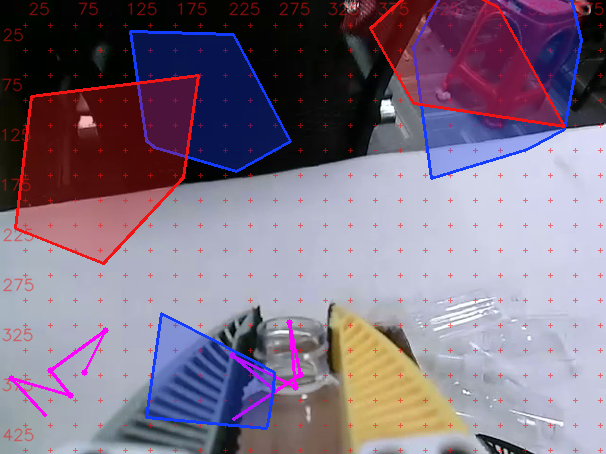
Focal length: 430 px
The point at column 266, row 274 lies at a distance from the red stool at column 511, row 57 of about 173.5 centimetres.
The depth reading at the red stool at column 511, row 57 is 172.9 centimetres.
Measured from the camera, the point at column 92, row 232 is 42.1 centimetres away.
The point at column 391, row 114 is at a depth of 77.9 centimetres.
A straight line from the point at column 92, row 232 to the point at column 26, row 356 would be 12.4 centimetres long.
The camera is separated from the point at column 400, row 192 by 50.6 centimetres.
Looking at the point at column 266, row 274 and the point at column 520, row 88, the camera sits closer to the point at column 266, row 274.
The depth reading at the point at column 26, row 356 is 35.5 centimetres.
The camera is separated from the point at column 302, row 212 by 47.6 centimetres.
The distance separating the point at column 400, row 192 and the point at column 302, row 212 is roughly 12.2 centimetres.
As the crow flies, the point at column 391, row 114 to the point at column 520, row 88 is 123.3 centimetres.
